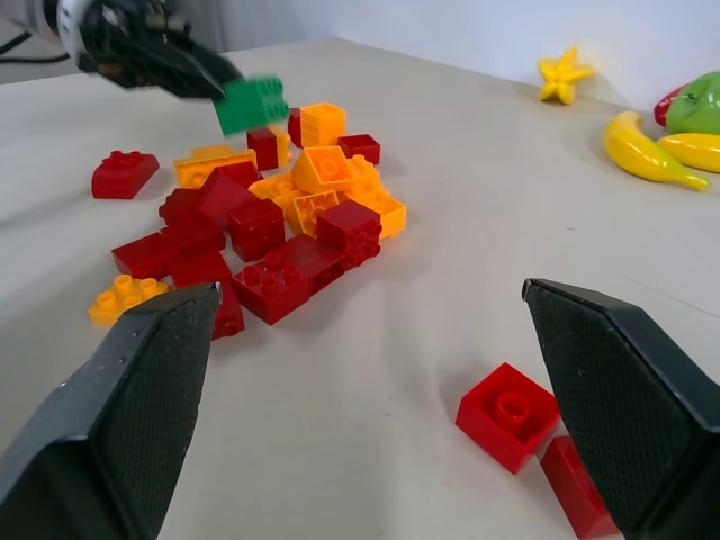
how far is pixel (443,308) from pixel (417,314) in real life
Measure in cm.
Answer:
~1.6 cm
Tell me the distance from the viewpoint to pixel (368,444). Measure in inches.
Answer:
~7.3 in
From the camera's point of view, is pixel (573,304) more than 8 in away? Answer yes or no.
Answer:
No
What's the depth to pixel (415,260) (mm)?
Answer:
~294 mm
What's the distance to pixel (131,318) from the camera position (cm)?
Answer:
~7.4 cm
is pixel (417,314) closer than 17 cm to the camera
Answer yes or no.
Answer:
No
